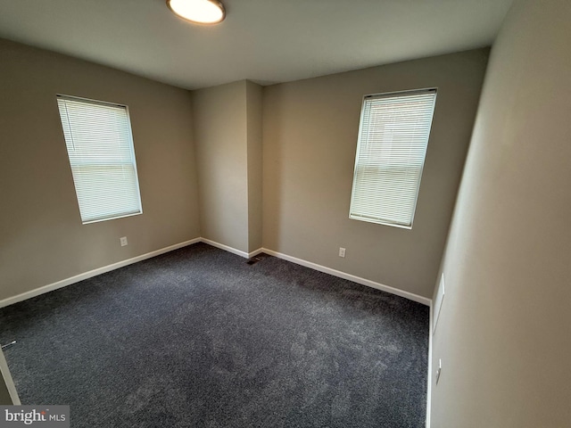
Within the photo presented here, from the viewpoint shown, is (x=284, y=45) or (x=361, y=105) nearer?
(x=284, y=45)

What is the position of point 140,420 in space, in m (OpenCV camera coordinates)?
(-0.83, 1.18, 1.26)

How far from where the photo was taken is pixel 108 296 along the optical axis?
233cm

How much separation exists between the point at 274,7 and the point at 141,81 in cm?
223

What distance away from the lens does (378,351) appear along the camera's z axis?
5.82 ft

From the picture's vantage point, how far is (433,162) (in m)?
2.07

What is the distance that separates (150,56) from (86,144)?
1.22m

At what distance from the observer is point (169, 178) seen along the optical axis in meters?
3.25

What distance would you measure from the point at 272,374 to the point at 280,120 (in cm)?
270

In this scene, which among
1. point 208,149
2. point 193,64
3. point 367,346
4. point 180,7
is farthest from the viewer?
point 208,149

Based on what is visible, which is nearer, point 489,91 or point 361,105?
point 489,91

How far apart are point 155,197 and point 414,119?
3.31m

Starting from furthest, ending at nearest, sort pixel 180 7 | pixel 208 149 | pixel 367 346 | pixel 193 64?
pixel 208 149 > pixel 193 64 > pixel 367 346 > pixel 180 7

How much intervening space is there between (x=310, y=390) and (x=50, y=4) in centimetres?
299

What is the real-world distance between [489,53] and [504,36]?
528 mm

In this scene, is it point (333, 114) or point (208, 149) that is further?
point (208, 149)

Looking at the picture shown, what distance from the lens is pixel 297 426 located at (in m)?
1.26

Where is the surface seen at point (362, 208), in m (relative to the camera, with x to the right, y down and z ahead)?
(0.89, -0.07, 2.55)

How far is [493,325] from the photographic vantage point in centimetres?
69

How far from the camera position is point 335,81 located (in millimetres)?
2418

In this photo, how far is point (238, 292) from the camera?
2488 mm

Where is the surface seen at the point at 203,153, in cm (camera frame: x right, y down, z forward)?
(-125, -92, 339)

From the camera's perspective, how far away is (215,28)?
1626mm
